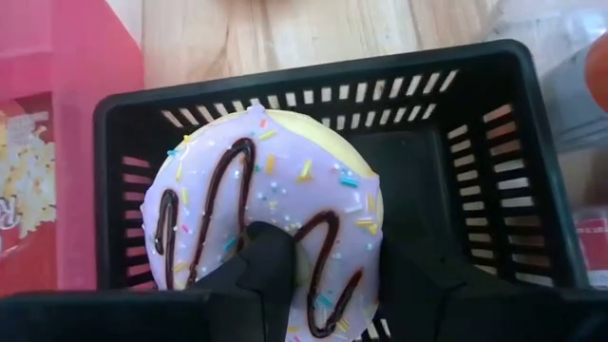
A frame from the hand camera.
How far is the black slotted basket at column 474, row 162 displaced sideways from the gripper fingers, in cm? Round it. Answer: right: 6 cm
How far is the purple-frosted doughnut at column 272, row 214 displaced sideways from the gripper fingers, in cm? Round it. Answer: left: 2 cm
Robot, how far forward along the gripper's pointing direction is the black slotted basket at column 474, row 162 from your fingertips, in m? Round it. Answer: roughly 0.03 m
